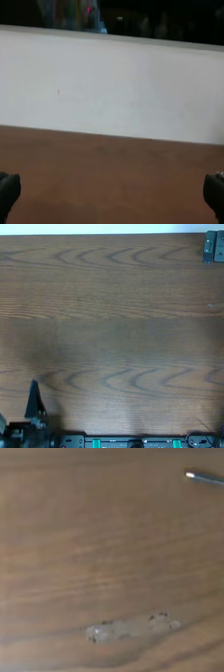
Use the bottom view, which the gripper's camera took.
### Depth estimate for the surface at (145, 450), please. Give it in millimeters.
About 418 mm

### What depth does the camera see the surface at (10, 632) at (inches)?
About 15.0 in

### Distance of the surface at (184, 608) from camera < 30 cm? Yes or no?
No

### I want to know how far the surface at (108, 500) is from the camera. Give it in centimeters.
About 40.8 cm

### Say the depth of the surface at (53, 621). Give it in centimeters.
About 38.8 cm

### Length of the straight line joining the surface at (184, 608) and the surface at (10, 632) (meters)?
About 0.153 m

